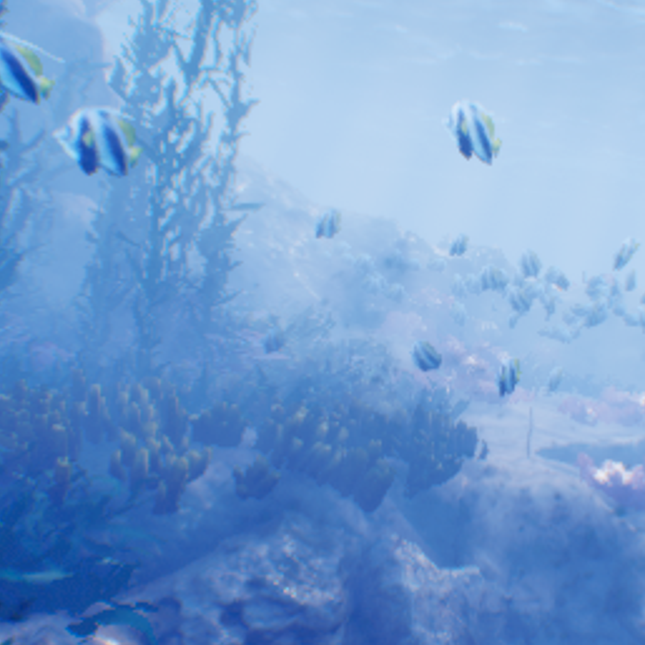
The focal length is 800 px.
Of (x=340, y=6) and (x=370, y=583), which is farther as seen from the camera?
(x=340, y=6)

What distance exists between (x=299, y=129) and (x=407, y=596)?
73317 millimetres

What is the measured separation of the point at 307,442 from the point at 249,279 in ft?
44.7

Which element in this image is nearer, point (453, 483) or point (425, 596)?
point (425, 596)

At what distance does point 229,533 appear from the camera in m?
8.96

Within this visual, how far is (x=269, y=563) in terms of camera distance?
820 cm

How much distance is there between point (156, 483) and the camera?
893 centimetres

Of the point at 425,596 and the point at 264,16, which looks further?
the point at 264,16

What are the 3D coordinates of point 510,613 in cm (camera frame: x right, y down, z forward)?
(241, 366, 990)

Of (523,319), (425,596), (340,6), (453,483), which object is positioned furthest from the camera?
(340,6)

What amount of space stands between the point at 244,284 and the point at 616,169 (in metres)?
51.3

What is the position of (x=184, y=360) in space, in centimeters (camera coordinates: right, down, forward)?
(-212, 61, 1378)

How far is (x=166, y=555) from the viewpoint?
8.45 m

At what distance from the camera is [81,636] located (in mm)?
6813

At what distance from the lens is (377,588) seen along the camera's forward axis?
895 centimetres

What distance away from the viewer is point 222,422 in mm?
10143

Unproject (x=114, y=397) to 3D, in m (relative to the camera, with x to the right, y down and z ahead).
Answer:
(-2.60, 0.98, 11.15)

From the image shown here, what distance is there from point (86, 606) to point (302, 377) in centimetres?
609

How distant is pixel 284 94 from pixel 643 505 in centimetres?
5149

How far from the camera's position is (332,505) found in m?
9.74

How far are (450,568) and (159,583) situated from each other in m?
3.45

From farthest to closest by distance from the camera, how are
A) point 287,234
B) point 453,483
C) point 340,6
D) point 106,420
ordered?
point 340,6 > point 287,234 > point 453,483 > point 106,420

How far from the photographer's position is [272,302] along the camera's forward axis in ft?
76.5
